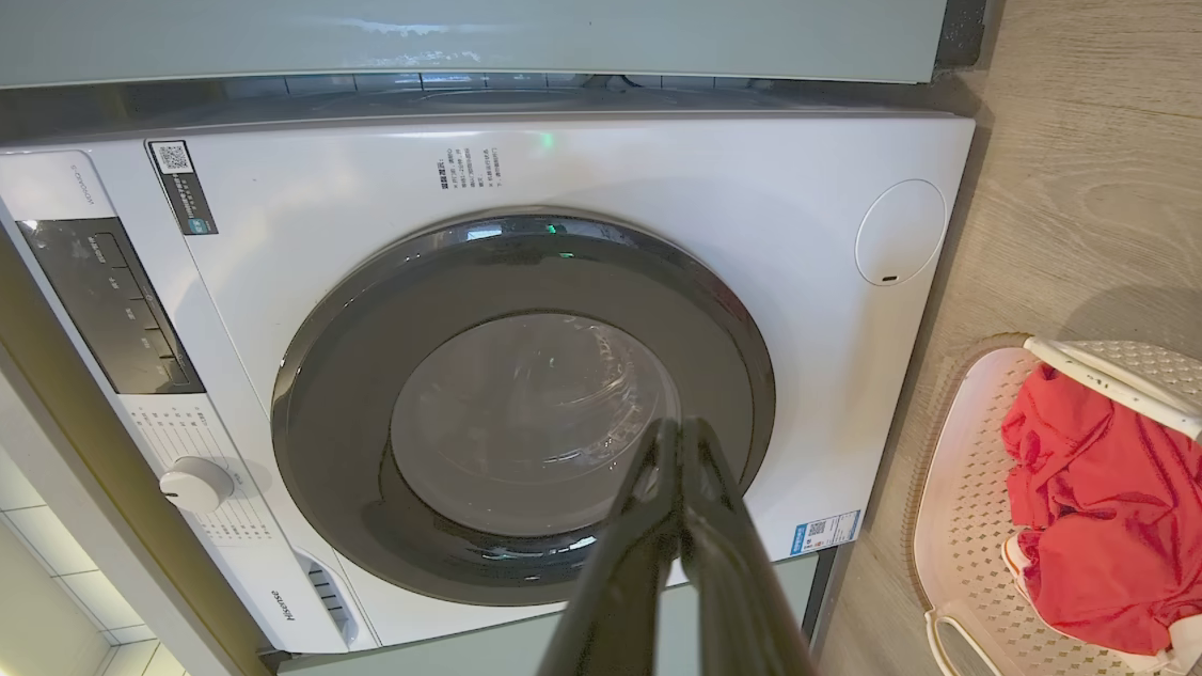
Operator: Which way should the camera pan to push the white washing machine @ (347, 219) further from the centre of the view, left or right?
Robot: right
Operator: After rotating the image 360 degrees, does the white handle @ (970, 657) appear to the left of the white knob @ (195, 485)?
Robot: no
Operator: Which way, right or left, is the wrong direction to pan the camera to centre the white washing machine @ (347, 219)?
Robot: right
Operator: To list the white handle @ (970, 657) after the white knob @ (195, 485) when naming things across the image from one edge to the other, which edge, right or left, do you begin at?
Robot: left
